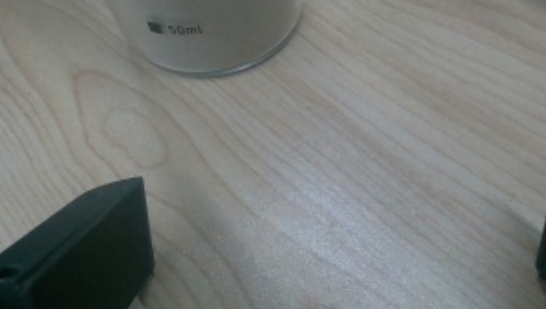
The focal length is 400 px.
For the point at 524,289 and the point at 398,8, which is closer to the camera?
the point at 524,289

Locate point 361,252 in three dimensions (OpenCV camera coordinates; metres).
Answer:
(0.021, 0.023, 0.092)

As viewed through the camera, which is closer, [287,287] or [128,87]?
[287,287]

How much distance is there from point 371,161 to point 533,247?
0.043m

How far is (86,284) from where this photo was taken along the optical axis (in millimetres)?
65

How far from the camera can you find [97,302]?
6.8 cm

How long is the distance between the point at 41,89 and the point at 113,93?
0.072ft

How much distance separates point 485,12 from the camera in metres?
0.123

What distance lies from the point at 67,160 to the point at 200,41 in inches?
1.88

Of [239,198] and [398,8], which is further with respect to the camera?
[398,8]

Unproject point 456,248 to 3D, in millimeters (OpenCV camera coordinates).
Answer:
(43, 22, 90)

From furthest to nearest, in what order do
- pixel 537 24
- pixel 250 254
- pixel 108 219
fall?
1. pixel 537 24
2. pixel 250 254
3. pixel 108 219

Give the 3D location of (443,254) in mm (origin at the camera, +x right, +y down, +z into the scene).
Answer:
(40, 23, 90)

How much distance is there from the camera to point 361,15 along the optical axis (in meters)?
0.127

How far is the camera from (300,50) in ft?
0.400

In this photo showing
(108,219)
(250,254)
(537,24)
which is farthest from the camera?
(537,24)

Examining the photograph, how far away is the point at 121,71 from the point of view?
125mm

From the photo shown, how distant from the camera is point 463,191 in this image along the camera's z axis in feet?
0.315

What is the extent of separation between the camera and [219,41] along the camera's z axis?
109 mm

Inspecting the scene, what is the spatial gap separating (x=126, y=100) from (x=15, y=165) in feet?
0.109

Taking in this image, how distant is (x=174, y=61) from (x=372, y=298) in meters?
0.082

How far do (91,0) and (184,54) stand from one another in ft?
0.169

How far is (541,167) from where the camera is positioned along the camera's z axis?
0.318ft
